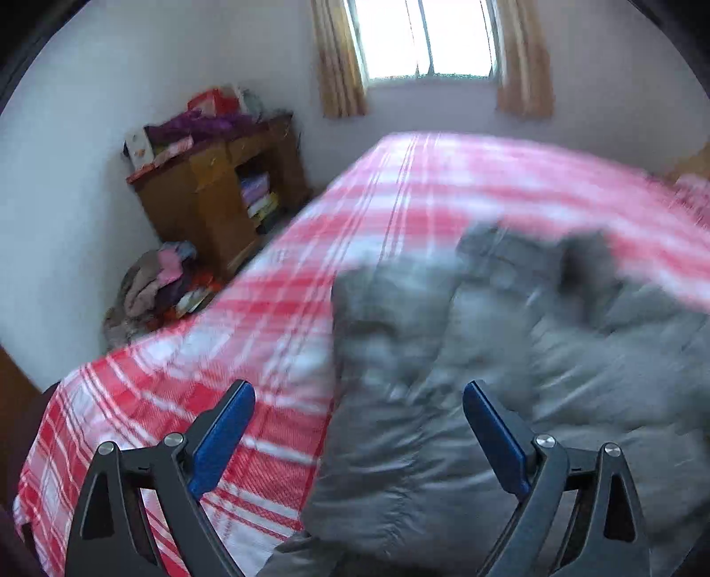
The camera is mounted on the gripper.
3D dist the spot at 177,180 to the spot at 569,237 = 1.48 m
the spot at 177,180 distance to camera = 1.03 m
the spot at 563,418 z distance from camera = 0.13 m
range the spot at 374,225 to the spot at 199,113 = 1.63 m
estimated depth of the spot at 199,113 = 1.15 m
